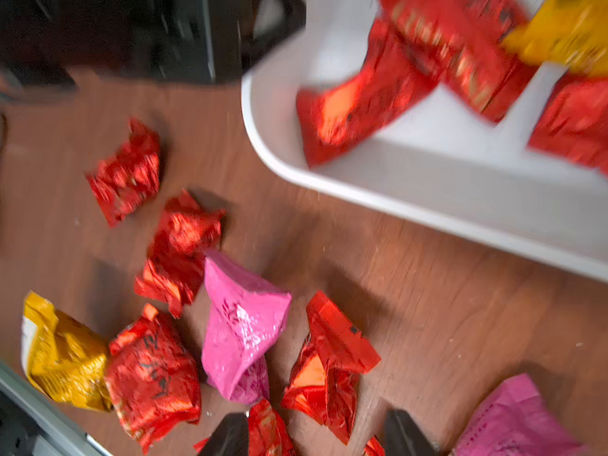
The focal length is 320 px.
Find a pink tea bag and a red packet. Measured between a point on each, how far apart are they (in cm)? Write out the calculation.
Pink tea bag: pixel (249, 312), depth ≈ 16.9 cm
Red packet: pixel (125, 178), depth ≈ 25.4 cm
Offset in the image plane ≈ 14.3 cm
Depth offset = 25.4 − 16.9 = 8.5 cm
Distance = √(offset in the image plane² + depth offset²) = √(14.3² + 8.5²) = 16.6 cm
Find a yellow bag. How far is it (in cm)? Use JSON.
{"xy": [65, 352], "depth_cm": 23.2}
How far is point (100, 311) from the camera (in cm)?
28.9
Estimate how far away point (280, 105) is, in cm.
19.7
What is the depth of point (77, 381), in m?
0.250
